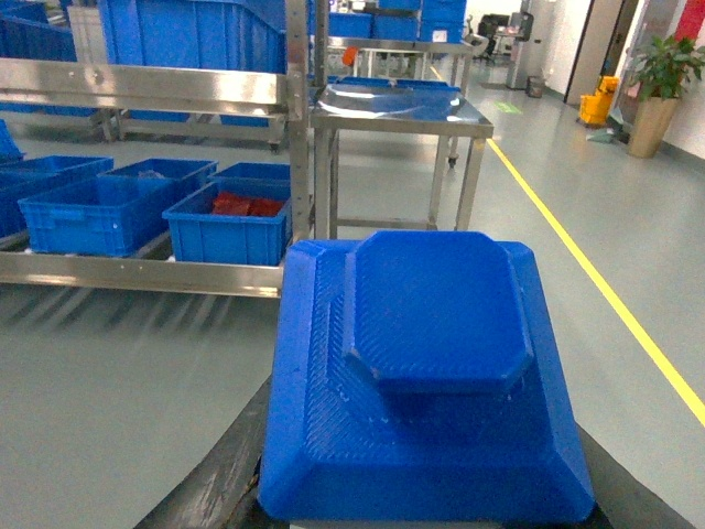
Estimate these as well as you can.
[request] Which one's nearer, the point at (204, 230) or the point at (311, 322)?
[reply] point at (311, 322)
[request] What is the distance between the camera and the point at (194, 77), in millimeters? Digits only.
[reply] 1070
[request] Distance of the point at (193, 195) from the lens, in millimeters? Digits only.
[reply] 1519
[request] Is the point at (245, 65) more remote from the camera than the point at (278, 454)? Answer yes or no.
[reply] Yes
